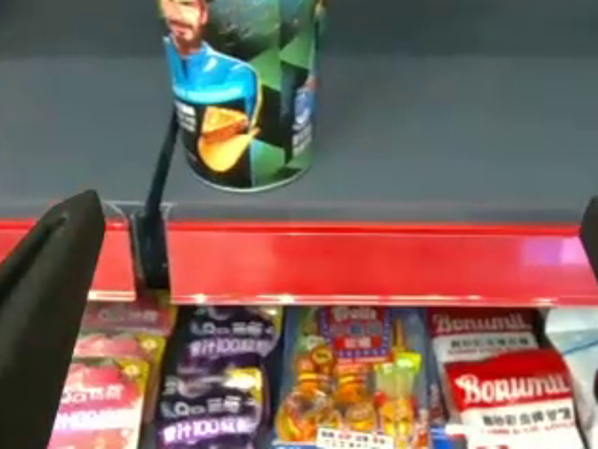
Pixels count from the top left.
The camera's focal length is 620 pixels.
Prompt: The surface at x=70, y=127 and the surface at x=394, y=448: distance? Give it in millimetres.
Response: approximately 437 millimetres

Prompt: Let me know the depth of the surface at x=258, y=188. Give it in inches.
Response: approximately 11.7 inches

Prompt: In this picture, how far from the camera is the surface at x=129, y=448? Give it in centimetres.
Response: approximately 61.0 centimetres

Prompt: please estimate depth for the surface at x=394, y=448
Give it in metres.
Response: approximately 0.604 metres

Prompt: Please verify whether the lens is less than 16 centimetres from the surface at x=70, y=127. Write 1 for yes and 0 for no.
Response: 0

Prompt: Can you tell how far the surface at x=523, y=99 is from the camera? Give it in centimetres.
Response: approximately 35.7 centimetres

